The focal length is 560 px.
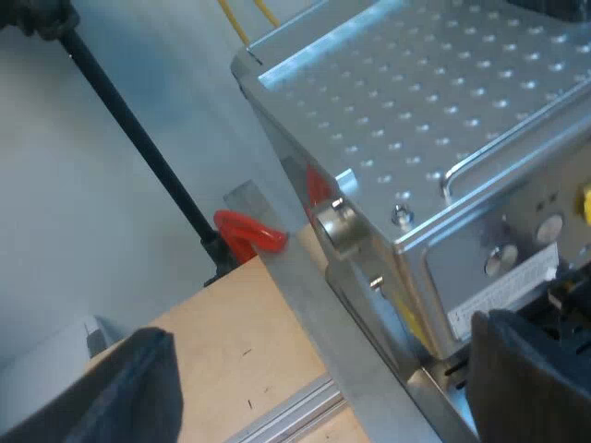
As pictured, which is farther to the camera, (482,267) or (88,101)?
(88,101)

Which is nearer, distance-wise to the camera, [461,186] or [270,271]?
[461,186]

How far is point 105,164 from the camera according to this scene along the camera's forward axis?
3.235 ft

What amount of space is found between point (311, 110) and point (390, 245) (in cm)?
11.2

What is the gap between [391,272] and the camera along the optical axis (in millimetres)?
279

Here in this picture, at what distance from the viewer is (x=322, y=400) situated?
547 mm

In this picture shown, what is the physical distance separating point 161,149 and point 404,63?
74.2cm

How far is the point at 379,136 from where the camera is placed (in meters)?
0.29

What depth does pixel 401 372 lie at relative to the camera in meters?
0.50

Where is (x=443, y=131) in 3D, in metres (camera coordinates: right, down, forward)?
(0.069, -0.051, 0.276)

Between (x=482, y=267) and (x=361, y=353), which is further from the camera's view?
(x=361, y=353)

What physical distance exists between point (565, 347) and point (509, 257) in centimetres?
22.3

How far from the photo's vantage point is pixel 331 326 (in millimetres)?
571

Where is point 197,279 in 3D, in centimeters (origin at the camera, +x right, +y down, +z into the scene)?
(-22.1, 9.1, 117.1)

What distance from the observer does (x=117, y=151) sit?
0.98 meters

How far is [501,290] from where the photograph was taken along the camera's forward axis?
11.66 inches

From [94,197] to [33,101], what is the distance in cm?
20.1

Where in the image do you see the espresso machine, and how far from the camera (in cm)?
(443,111), 28.4 cm
